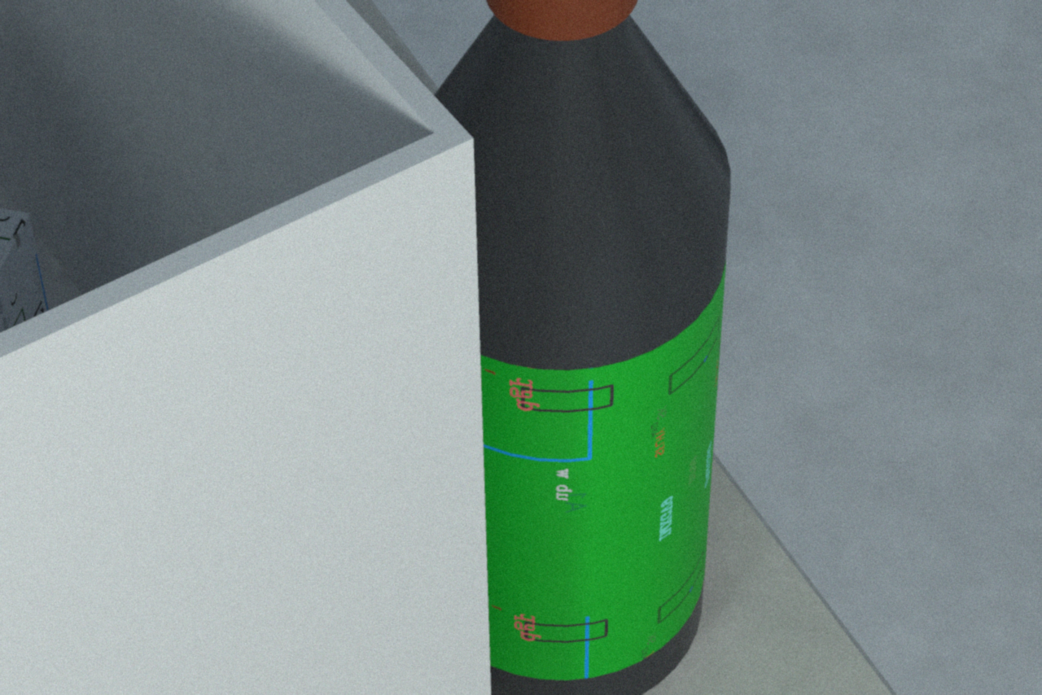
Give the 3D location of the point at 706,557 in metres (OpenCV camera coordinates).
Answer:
(0.046, 0.052, 0.682)

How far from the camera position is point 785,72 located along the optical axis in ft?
6.38

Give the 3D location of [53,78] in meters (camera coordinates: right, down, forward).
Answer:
(-0.114, -0.066, 0.669)

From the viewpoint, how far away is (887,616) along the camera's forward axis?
1.63 m

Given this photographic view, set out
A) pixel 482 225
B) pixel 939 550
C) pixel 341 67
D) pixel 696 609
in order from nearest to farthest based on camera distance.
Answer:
pixel 341 67, pixel 482 225, pixel 696 609, pixel 939 550

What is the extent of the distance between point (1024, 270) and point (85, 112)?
4.067 feet

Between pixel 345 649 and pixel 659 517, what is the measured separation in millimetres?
90

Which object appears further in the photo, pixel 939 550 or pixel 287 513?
pixel 939 550

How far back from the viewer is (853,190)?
186.7cm

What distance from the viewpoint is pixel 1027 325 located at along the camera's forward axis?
1785mm

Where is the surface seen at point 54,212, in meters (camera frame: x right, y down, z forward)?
(-0.124, -0.036, 0.727)

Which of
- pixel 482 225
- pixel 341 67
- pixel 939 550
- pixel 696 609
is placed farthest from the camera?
pixel 939 550

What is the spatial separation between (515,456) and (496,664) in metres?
0.08

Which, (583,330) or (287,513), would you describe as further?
(583,330)

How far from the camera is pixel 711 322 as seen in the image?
22.68 inches

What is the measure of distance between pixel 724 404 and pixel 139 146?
1.14 metres

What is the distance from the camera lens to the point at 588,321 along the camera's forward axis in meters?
0.55

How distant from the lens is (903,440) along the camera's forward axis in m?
1.72

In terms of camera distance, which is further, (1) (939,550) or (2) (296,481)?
(1) (939,550)

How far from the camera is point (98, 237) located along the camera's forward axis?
0.70 metres

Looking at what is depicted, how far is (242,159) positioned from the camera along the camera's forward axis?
0.57 metres

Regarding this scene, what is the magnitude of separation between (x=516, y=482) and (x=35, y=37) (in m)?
0.18

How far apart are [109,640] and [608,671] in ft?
0.56
